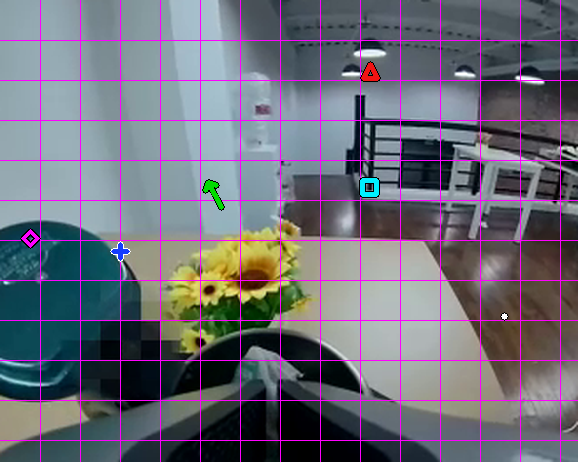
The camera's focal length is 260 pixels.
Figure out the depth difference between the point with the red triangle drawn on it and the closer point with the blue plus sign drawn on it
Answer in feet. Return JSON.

{"result_ft": 12.8}

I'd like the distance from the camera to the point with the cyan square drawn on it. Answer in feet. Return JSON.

{"result_ft": 10.4}

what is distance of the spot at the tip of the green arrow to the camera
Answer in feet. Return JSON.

{"result_ft": 3.7}

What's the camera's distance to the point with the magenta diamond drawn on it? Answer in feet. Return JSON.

{"result_ft": 0.3}

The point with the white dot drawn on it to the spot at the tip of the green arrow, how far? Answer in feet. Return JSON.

{"result_ft": 6.0}

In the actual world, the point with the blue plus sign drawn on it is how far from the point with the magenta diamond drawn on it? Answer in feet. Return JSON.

{"result_ft": 2.2}

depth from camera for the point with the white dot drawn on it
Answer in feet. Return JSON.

{"result_ft": 4.4}

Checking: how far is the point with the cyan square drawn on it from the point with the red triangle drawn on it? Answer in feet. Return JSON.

{"result_ft": 9.5}

